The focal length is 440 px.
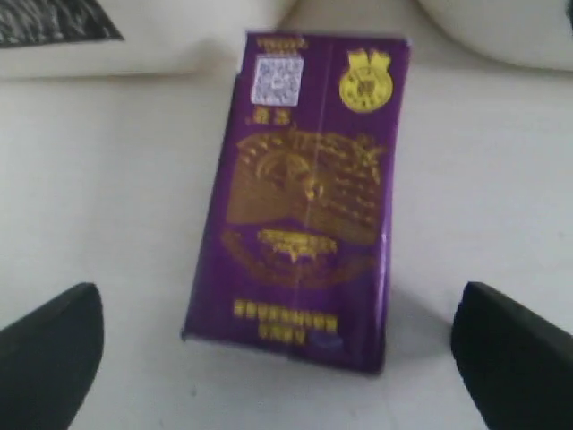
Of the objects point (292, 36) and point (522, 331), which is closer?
point (522, 331)

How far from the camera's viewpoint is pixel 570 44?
131 mm

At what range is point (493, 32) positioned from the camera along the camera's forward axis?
0.455 feet

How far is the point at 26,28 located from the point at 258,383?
4.89 inches

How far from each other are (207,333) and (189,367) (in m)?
0.036

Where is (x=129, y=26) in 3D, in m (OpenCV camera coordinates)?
(-0.045, -0.049, 0.129)

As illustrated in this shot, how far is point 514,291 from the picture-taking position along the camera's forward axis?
0.127 meters

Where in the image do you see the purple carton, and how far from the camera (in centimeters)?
(304,198), 11.1 centimeters

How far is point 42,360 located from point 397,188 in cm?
10.5

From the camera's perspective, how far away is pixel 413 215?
5.42 inches

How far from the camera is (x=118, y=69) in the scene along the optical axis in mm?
152

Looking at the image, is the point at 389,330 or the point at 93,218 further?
the point at 93,218

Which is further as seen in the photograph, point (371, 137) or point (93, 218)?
point (93, 218)

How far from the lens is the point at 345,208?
10.8 cm

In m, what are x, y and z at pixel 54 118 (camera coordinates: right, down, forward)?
(-0.088, -0.029, 0.170)

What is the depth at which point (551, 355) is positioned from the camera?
3.28 inches

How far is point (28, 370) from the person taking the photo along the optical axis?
0.085 m

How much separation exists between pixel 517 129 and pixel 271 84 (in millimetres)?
80
